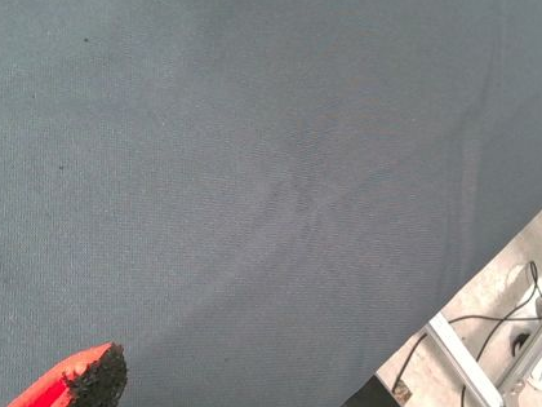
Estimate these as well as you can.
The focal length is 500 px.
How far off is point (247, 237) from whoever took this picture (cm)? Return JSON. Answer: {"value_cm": 19.1}
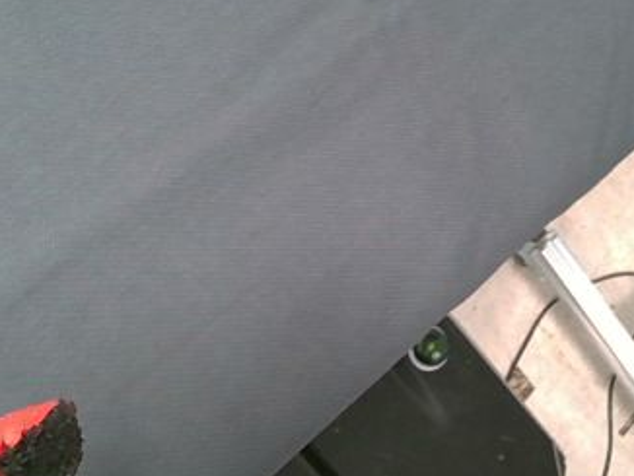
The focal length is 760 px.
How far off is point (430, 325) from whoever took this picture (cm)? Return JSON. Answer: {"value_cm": 17.4}
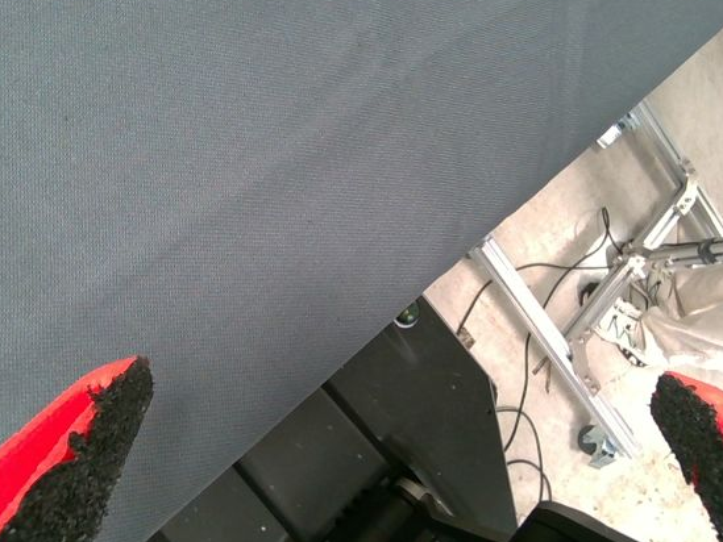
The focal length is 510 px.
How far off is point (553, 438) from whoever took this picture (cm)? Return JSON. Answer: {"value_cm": 117.8}
